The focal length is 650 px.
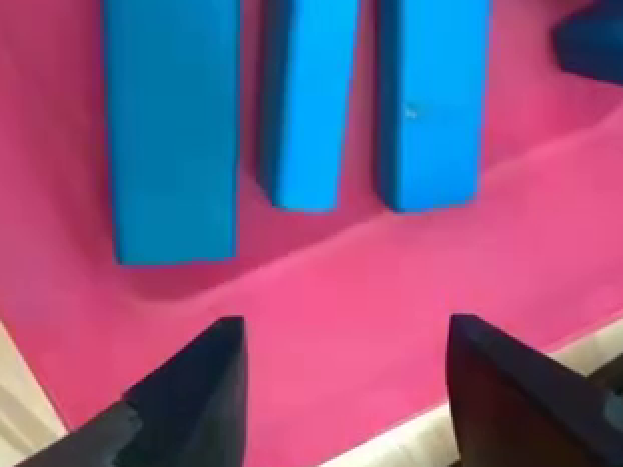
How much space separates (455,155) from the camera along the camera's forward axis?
0.543 ft

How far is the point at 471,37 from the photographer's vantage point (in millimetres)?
154

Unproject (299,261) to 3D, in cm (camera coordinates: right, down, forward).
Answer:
(-0.3, 0.8, 18.0)

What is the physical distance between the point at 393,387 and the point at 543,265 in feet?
0.163

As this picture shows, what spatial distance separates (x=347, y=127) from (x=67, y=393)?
0.094m

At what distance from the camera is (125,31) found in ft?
0.424

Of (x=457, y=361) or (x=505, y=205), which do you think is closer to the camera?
(x=457, y=361)

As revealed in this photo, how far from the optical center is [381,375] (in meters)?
0.140

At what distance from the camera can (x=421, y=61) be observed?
15.2cm

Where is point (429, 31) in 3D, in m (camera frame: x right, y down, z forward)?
(0.027, -0.046, 0.150)

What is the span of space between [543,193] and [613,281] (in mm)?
43

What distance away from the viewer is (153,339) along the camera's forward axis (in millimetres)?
173

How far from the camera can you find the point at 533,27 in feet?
0.584

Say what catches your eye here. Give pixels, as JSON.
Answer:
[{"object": "red bin", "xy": [393, 295]}]

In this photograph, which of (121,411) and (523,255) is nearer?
(121,411)

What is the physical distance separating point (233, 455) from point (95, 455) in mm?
34

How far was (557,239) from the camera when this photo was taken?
0.539ft

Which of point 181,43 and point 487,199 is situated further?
point 487,199
